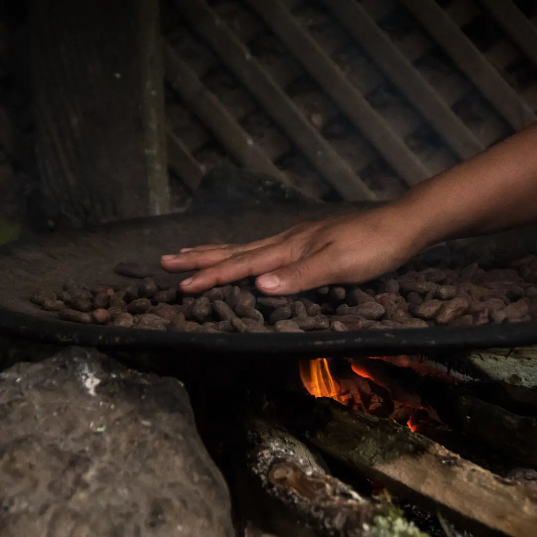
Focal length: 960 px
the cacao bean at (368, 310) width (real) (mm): 11
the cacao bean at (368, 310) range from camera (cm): 61.9
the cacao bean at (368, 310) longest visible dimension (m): 0.024
